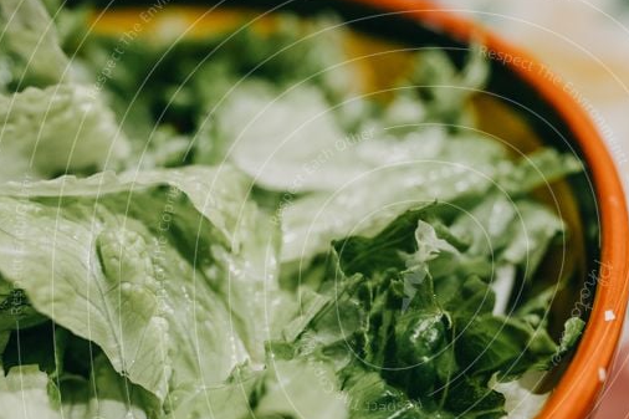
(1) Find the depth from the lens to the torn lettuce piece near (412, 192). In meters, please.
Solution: 0.296m or so.
